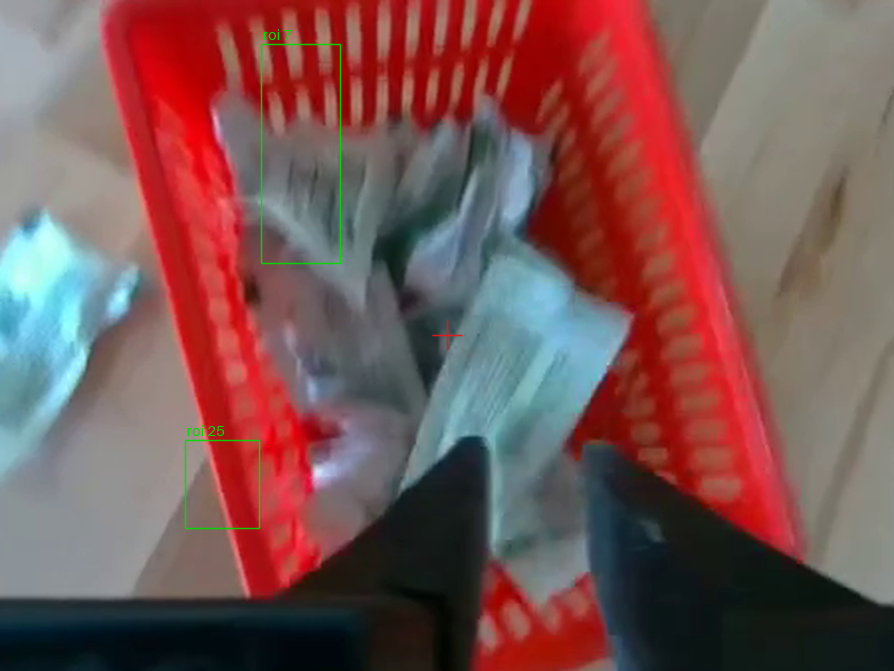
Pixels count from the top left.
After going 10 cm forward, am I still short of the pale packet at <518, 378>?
No
